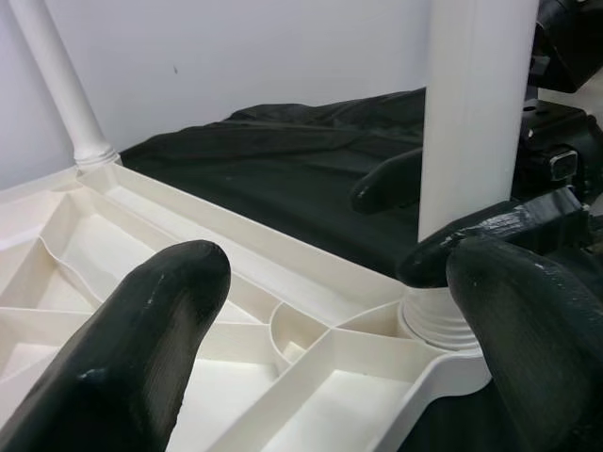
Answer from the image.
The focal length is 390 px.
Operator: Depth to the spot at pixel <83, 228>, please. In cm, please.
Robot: 36 centimetres
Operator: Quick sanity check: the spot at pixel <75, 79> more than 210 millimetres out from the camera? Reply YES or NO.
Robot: YES
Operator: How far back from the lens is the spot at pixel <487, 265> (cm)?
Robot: 8 centimetres
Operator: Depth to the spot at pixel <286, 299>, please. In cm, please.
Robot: 25 centimetres
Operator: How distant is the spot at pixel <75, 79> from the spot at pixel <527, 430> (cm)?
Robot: 49 centimetres
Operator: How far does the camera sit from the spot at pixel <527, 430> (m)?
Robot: 0.07 metres
